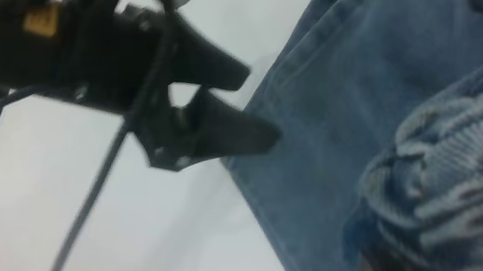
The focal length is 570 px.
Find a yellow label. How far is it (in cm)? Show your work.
Location: (41, 20)
Edge pixels: (24, 20), (58, 20)
Size in the image = 58 - 24 = 34 px
Actual size ≈ 1.7 cm
Depth = focal length * actual size / size in the image = 570 * 1.7 / 34 = 28.5 cm
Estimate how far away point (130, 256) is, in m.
0.561
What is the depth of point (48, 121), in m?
0.787
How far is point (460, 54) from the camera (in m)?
0.333
